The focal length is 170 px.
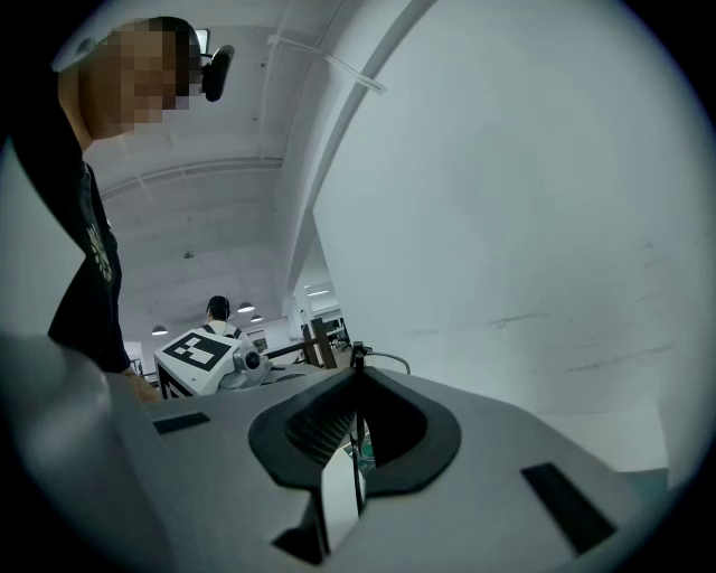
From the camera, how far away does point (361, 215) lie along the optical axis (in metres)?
0.796

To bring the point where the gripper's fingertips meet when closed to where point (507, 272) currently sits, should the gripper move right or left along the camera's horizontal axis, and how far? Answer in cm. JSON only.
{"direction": "right", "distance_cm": 36.1}

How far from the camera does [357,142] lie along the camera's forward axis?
69.6 centimetres

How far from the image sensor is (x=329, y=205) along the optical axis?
1084 millimetres

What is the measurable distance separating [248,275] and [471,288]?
6.028 meters

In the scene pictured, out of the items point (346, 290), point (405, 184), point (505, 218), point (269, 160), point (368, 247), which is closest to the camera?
point (505, 218)

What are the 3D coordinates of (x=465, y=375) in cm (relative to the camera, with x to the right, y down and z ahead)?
(34.8, 30.3, 46.3)

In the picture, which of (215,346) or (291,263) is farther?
(291,263)

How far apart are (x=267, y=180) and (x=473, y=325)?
326.7cm

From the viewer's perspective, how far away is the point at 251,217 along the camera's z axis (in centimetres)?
302.9

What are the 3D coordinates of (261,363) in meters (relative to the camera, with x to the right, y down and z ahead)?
(-0.109, 0.088, 0.162)

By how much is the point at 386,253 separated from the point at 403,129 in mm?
486

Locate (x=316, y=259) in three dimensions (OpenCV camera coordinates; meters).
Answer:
(-1.179, -0.650, 4.430)

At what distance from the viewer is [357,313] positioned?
3.384 ft

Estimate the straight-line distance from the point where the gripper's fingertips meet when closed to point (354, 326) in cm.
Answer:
102.9

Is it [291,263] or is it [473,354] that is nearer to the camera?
[473,354]

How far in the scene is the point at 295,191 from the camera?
5.409 ft

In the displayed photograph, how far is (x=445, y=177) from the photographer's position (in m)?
0.410

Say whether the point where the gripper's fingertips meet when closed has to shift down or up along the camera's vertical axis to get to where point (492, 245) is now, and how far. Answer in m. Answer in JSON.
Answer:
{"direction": "up", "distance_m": 0.146}

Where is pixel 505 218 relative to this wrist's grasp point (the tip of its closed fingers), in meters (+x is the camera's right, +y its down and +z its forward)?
(0.347, -0.204, 0.204)

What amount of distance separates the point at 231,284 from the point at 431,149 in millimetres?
6257

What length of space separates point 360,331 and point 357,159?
96.9 cm

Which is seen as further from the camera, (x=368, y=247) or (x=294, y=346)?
(x=294, y=346)

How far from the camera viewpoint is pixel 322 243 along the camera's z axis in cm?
130.5

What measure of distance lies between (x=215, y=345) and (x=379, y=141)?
82.2 cm

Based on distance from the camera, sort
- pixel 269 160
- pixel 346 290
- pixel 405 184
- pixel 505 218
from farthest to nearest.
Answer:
1. pixel 269 160
2. pixel 346 290
3. pixel 405 184
4. pixel 505 218

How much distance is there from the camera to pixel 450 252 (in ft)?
1.506
